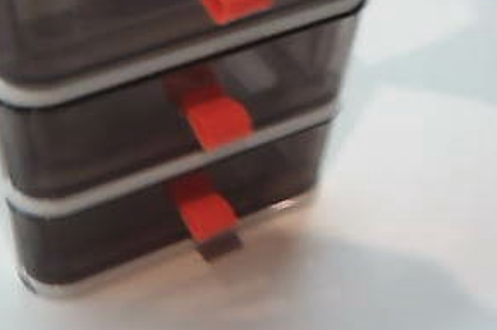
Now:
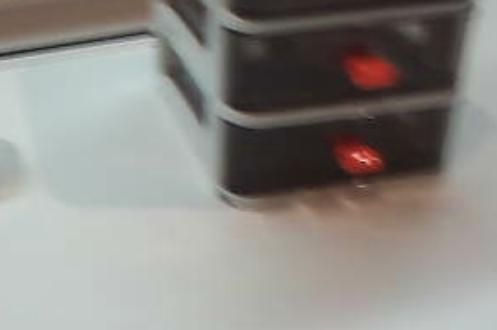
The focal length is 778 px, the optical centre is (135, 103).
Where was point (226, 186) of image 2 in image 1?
[33, 273]
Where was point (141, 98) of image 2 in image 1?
out of view
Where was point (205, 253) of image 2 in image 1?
out of view
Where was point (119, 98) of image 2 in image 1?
out of view
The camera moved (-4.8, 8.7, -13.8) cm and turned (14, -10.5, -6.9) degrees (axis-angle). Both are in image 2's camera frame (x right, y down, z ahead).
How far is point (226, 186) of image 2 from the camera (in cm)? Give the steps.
Same point in image 1: (33, 273)
Lens distortion: small
With the camera's turn undone = (33, 273) rotated by (-14, 10.5, 6.9) degrees = (141, 479)
Shift in y = 479 − 186 = 293 px
Pixels from centre = 479 − 103 = 376 px
Depth = (focal length × move down − pixels from centre × move ahead) ÷ shift = (778 × 8.7 − 376 × (-13.8)) ÷ 293 = (6768.6 − (-5188.8)) ÷ 293 = 11957.4 ÷ 293 = 40.8 cm
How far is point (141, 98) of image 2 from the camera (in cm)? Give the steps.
Same point in image 1: out of view, so can't triangulate
Estimated depth ≈ 52.7 cm
